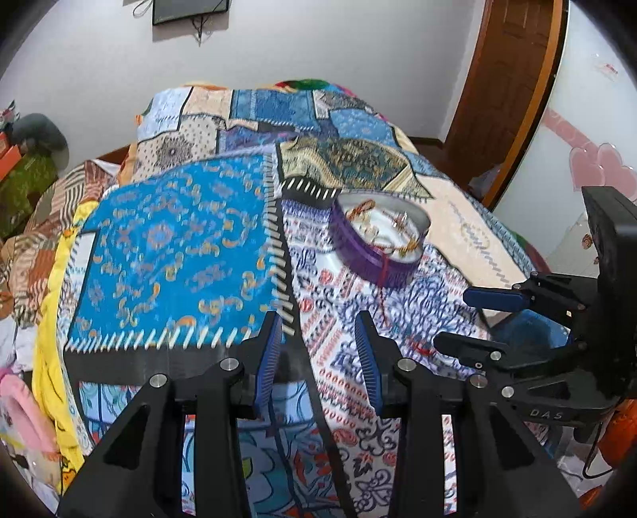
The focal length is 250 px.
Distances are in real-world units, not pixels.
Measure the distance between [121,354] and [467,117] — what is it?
2346 millimetres

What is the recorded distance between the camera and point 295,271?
0.206 metres

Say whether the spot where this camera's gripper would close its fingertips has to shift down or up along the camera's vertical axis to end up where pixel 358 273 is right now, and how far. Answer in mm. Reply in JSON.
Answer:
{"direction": "up", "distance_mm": 20}

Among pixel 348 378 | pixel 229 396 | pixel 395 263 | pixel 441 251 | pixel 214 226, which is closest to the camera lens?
pixel 229 396

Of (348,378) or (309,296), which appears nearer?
(348,378)

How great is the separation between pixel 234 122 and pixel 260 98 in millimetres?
192

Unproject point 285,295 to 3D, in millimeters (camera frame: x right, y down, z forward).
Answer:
(-26, 31, 190)

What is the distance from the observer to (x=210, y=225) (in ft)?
0.733

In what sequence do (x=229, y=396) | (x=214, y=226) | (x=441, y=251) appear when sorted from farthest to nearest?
1. (x=441, y=251)
2. (x=214, y=226)
3. (x=229, y=396)

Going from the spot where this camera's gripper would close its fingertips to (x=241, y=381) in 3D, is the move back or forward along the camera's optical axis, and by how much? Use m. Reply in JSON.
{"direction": "back", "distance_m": 0.063}

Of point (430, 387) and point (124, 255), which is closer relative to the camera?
point (430, 387)

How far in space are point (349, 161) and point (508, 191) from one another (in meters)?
1.180

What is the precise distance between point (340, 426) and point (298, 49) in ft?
5.200

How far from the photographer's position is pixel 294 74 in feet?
3.783

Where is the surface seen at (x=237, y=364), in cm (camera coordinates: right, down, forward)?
(-2.7, 3.6, 7.4)

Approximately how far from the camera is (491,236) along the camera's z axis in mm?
306

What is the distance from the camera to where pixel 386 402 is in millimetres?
63

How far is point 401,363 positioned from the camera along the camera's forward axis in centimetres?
7.6

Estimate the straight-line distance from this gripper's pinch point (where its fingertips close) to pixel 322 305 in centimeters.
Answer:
7.0

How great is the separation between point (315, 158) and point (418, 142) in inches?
82.84

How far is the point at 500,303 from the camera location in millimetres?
146

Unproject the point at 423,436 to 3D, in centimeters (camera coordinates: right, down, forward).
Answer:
(2.7, 4.6, 4.6)

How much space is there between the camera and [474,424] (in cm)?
4.6

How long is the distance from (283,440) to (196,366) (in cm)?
7.2

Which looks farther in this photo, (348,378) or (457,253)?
(457,253)

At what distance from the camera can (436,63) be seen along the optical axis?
4.282 ft

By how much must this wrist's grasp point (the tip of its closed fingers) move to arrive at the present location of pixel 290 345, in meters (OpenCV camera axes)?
(-0.020, 0.028, 0.034)
